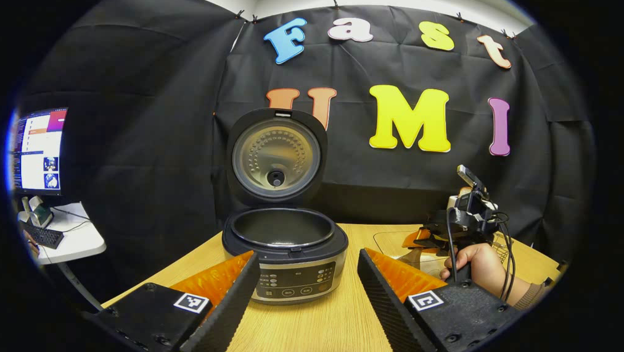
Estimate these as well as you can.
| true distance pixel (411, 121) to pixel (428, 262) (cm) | 56 |
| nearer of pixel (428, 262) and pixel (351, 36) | pixel (428, 262) |
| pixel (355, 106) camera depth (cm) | 73 |
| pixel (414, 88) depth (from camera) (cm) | 63 |
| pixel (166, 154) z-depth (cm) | 68 |
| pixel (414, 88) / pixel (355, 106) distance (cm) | 27 |
